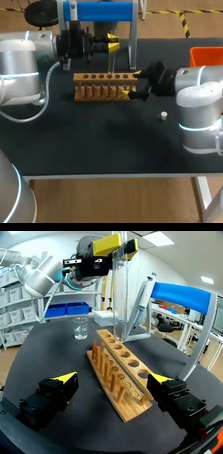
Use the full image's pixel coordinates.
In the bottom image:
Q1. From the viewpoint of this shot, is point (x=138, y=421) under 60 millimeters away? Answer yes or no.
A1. No.

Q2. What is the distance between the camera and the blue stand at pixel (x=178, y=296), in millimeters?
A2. About 217 millimeters.

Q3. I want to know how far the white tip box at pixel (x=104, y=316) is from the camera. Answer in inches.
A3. Approximately 21.4 inches.

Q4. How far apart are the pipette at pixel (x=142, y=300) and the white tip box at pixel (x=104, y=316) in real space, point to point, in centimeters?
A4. They're about 27.6 centimeters apart.

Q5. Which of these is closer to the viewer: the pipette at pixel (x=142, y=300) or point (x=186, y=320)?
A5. Going with the pipette at pixel (x=142, y=300).

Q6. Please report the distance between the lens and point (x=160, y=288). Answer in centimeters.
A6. That's 27.3 centimeters.

